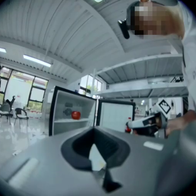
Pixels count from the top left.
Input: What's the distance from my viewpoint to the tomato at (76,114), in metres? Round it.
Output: The camera is 0.43 metres from the tomato at (76,114).
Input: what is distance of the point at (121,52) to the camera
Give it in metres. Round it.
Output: Depth: 1.42 metres.
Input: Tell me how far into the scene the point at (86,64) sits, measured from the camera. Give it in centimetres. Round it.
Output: 221 centimetres from the camera.
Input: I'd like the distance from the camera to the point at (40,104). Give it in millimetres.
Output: Close to 2372 millimetres.
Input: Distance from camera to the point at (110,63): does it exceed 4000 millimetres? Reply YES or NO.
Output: NO
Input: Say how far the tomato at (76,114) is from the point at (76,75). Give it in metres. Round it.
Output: About 2.99 metres.
